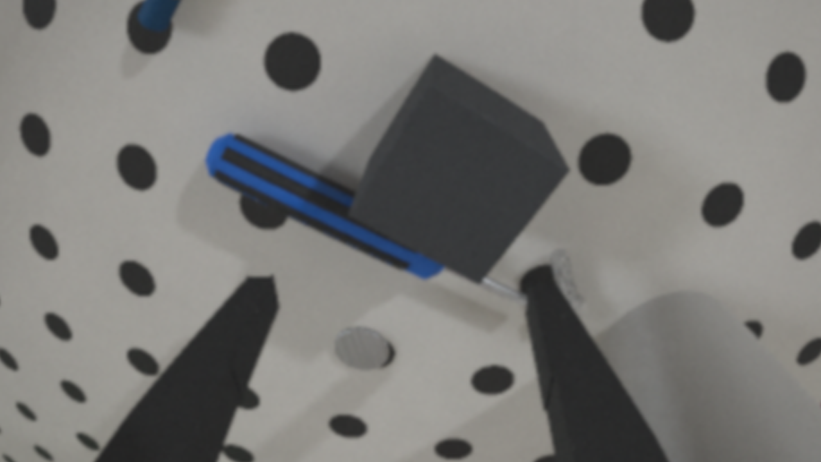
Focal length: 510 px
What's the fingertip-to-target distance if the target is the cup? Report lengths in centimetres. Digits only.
9.4

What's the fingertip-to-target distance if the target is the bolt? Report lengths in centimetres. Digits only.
5.5

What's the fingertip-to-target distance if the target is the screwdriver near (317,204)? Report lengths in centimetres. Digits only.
3.3

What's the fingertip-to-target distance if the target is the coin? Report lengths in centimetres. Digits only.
5.3

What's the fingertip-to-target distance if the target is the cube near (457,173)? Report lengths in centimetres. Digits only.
4.1

